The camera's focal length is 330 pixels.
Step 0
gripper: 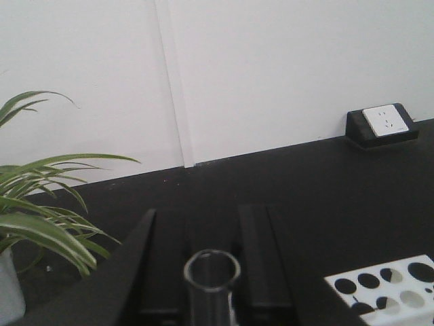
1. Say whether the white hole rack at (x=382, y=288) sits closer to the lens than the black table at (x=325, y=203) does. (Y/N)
Y
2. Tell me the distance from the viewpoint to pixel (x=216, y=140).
86.9 centimetres
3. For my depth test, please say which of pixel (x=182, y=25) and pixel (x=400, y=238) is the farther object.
pixel (x=182, y=25)
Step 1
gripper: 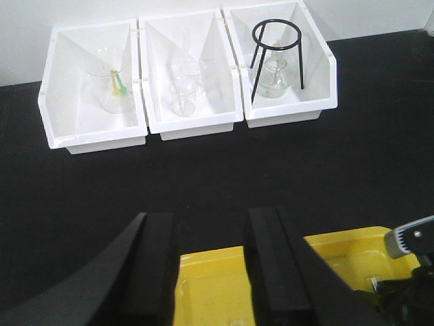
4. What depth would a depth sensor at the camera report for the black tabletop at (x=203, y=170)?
56.8 centimetres
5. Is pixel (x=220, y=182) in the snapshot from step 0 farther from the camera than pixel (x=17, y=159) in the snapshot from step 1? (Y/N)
Y
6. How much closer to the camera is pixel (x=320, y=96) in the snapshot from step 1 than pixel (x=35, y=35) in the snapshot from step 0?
9.9 centimetres
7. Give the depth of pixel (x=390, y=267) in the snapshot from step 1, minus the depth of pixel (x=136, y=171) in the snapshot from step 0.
-40.7 centimetres
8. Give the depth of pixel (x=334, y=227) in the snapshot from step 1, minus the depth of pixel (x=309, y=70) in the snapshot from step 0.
-33.1 centimetres
